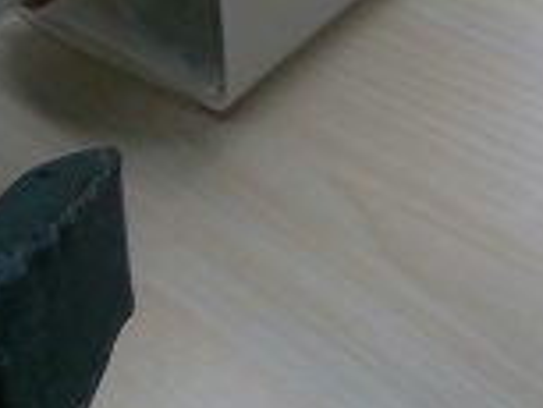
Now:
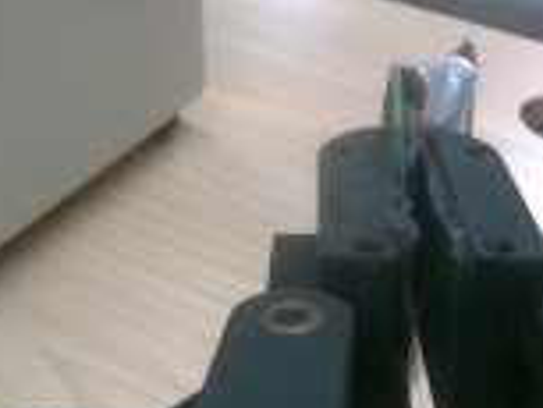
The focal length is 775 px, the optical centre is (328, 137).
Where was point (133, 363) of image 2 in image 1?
[411, 189]
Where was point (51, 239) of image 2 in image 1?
[305, 66]
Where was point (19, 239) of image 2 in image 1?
[274, 64]
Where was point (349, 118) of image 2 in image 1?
out of view
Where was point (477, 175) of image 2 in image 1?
on the gripper
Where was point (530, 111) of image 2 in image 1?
out of view
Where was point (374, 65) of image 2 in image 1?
out of view
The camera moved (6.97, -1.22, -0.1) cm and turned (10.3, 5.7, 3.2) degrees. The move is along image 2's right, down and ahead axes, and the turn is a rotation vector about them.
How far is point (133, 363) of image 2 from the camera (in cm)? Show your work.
Match in image 1: (411, 189)
Lens distortion: small
Without the rotation = (411, 189) rotated by (-10.3, -5.7, -3.2) degrees = (341, 329)
Disparity in x = 341 − 133 = 208 px
Pixels from centre = 341 − 328 = 13 px
Depth = (focal length × move right − pixels from centre × move ahead) ÷ disparity = (775 × 6.97 − 13 × (-0.1)) ÷ 208 = (5401.75 − (-1.3)) ÷ 208 = 5403.05 ÷ 208 = 26.0 cm
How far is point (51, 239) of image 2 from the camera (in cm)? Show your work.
Match in image 1: (305, 66)
Lens distortion: small
Without the rotation = (305, 66) rotated by (-10.3, -5.7, -3.2) degrees = (227, 209)
Disparity in x = 227 − 51 = 176 px
Pixels from centre = 227 − 328 = -101 px
Depth = (focal length × move right − pixels from centre × move ahead) ÷ disparity = (775 × 6.97 − (-101) × (-0.1)) ÷ 176 = (5401.75 − 10.1) ÷ 176 = 5391.65 ÷ 176 = 30.6 cm
